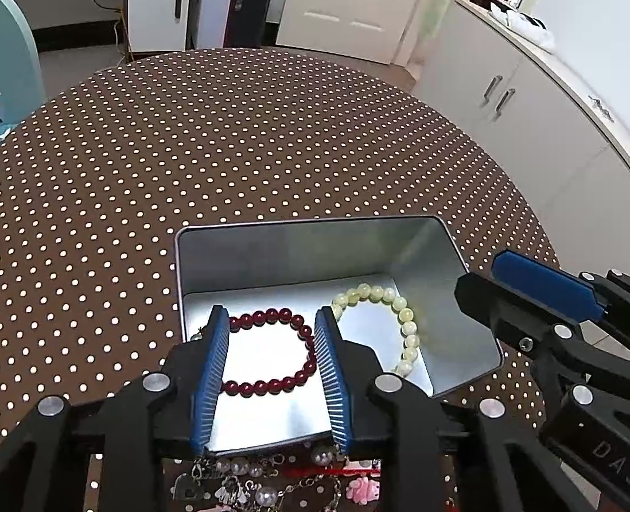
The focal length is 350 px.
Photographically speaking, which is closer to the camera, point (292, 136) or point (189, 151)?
point (189, 151)

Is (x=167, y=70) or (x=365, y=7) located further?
(x=365, y=7)

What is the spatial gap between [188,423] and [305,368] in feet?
0.42

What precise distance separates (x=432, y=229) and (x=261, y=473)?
0.16 metres

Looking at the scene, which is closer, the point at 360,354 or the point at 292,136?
the point at 360,354

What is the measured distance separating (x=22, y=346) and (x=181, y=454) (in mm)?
158

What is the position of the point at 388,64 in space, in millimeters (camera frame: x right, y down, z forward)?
(547, -1315, 2173)

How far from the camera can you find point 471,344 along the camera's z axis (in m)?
0.17

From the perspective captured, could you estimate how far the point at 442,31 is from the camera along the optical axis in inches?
41.94

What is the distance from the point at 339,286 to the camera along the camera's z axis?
0.23 m

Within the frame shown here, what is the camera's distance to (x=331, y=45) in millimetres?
1961

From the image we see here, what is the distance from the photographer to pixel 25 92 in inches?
18.56

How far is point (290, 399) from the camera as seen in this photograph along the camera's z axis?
0.18 meters

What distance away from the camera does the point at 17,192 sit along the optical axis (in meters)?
0.19

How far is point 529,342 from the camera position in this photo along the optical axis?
0.323ft

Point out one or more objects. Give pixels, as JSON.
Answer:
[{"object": "dark red bead bracelet", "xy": [271, 355]}]

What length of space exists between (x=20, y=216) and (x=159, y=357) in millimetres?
146

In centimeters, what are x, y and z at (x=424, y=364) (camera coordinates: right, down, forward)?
(7.1, 6.9, 21.1)
